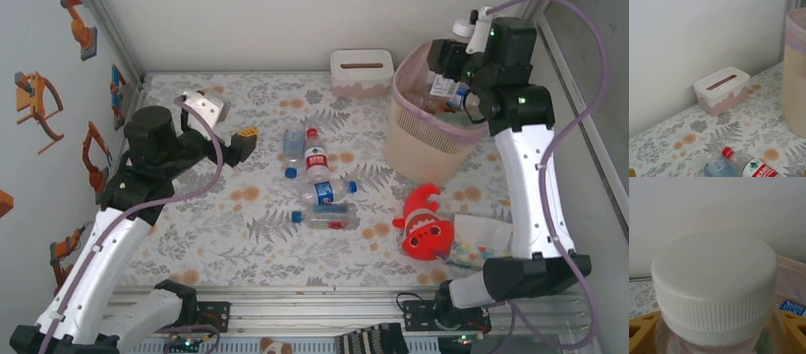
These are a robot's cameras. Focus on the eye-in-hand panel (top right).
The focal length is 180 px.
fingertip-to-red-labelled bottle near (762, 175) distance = 12.9 inches
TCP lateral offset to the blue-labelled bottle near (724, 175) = right by 0.6 inches
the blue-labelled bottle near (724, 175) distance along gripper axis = 9.3 inches
